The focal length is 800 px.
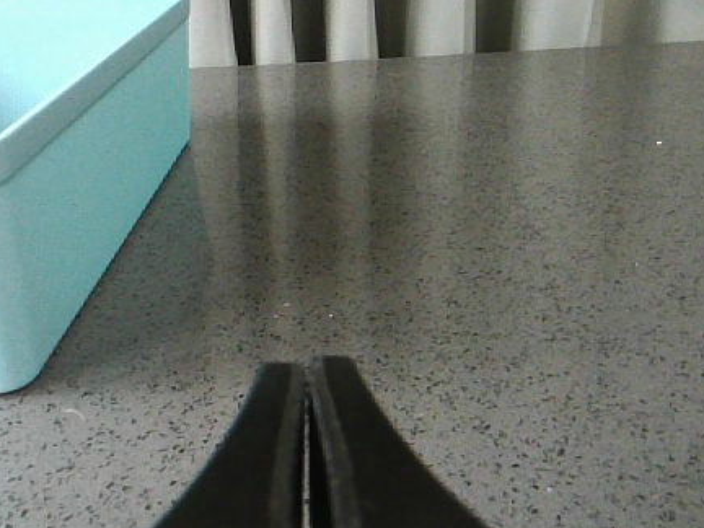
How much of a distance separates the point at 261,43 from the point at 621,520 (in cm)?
59.9

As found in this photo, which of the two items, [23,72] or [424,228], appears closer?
[424,228]

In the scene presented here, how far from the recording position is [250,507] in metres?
0.077

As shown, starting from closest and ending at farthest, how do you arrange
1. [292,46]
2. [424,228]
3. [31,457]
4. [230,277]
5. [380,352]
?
[31,457] < [380,352] < [230,277] < [424,228] < [292,46]

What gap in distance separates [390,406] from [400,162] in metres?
0.244

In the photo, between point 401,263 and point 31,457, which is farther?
point 401,263

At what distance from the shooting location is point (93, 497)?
26.5cm

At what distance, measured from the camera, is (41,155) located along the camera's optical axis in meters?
0.295

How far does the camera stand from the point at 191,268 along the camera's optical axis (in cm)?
39.9

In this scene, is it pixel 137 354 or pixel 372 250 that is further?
pixel 372 250

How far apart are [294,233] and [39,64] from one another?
25.4cm

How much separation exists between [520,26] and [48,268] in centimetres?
57.4

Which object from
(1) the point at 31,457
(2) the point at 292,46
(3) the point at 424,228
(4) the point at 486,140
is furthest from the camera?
(2) the point at 292,46

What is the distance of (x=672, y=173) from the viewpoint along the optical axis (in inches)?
18.84

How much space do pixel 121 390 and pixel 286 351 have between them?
67mm

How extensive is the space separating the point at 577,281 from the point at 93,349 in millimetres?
220

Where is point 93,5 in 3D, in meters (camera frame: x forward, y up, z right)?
(0.527, 0.175, -0.175)

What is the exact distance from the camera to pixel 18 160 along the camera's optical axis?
275mm

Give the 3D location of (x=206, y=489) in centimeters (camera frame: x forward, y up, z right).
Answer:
(8.0, -2.2, -1.4)

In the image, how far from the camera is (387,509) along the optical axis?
3.03 inches

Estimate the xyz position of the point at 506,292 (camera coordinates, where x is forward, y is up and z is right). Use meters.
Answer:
(0.373, -0.013, 0.071)

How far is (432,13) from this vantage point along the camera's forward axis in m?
0.743

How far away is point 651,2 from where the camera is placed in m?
0.762
